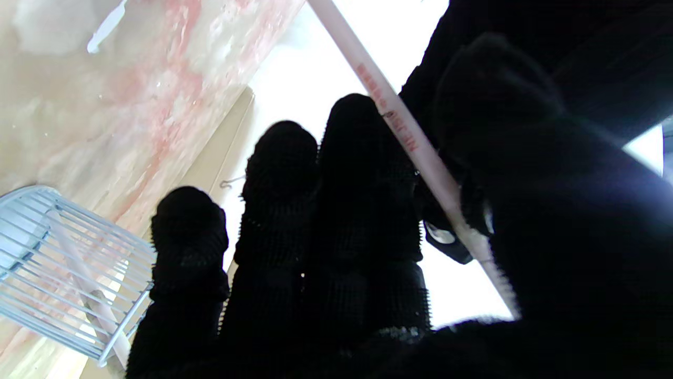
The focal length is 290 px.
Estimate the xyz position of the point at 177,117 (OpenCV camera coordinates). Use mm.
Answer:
(-180, -86, 346)

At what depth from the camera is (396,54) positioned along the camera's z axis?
704 mm

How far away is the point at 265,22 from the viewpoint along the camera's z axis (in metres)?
0.45

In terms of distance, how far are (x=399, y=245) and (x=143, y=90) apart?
0.854ft

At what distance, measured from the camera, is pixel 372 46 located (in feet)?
2.28

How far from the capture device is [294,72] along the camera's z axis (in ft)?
2.04

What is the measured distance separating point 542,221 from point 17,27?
209 millimetres

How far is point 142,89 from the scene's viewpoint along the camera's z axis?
9.72 inches

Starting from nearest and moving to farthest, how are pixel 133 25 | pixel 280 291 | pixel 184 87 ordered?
pixel 280 291 < pixel 133 25 < pixel 184 87

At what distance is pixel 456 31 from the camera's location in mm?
135

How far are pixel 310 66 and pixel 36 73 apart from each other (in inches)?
21.49

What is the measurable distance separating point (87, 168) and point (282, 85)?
0.43m

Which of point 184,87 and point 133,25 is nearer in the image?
point 133,25

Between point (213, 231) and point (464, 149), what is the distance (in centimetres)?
7.4

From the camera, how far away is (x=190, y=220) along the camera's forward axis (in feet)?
0.28

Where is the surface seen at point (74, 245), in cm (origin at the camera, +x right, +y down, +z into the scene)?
(-18.4, 4.2, 20.8)

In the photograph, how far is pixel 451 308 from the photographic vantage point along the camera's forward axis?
0.57 meters

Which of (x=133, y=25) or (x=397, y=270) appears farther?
(x=133, y=25)

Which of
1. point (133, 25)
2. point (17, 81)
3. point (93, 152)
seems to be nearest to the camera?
point (17, 81)

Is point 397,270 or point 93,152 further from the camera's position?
point 93,152

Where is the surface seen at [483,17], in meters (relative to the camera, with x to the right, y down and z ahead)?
(0.067, -0.073, 0.122)

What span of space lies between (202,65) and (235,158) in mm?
228

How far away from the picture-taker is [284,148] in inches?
3.15
